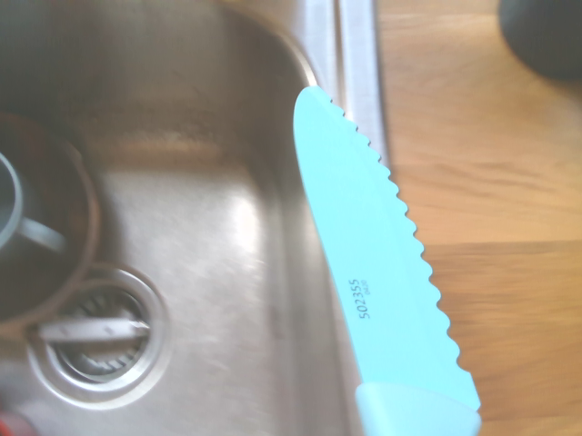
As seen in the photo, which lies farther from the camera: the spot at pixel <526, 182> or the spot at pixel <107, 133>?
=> spot at pixel <107, 133>
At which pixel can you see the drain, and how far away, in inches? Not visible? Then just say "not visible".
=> <91, 341>, 19 inches
